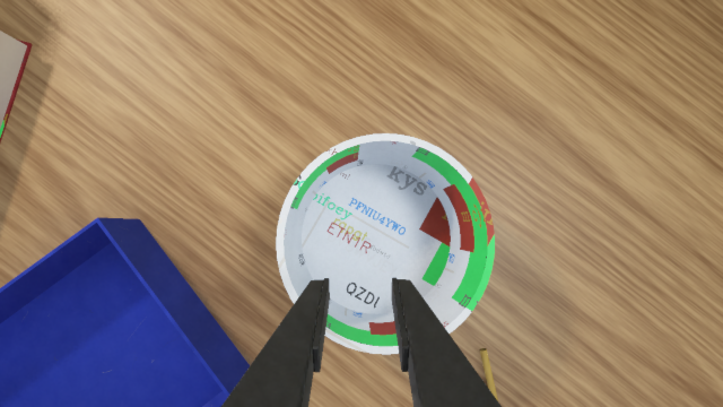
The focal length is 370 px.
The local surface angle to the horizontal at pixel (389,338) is 89°.
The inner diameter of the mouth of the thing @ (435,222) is 8.4 cm.
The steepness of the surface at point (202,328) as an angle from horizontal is 90°.
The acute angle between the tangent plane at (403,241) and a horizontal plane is 0°.
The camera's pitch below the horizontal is 86°.
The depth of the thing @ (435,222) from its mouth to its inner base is 5.0 cm.
